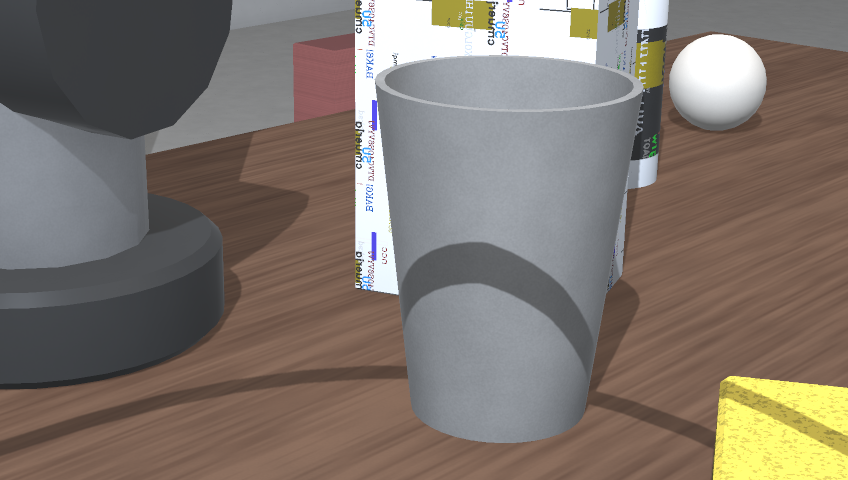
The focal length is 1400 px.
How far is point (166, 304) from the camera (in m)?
0.491
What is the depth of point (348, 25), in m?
4.689
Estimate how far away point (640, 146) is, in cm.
71.3
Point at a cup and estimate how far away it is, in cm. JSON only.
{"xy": [504, 233], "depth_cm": 41.3}
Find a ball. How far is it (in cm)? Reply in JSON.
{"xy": [717, 82], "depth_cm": 80.5}
